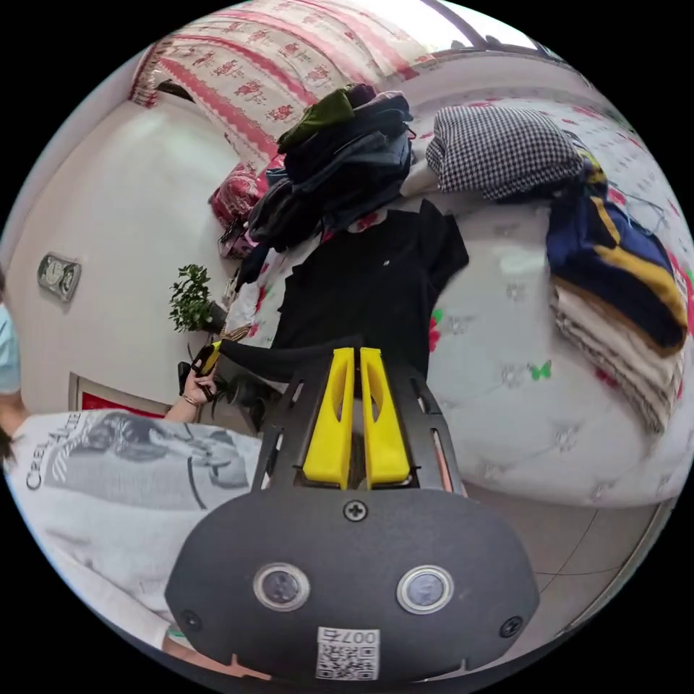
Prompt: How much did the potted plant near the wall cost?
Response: The price of the plant cannot be determined from the photo.

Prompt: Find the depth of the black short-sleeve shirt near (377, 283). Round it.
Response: 40 cm from the camera.

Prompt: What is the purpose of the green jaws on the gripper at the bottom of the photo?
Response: The gripper's jaws are yellow, not green.

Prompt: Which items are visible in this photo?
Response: Clothes, a bed, a gripper, a plant, a clock, a curtain and a person.

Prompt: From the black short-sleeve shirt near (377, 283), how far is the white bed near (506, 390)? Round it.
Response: approx 31 cm

